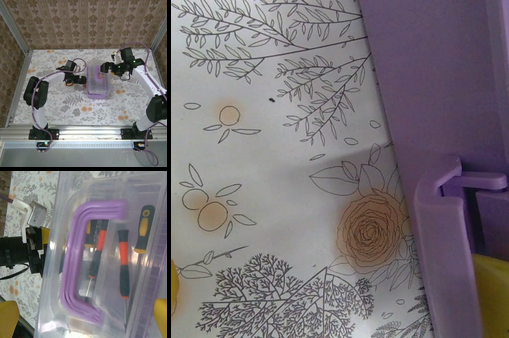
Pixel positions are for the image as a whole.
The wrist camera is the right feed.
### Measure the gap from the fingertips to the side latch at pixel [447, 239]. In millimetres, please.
43

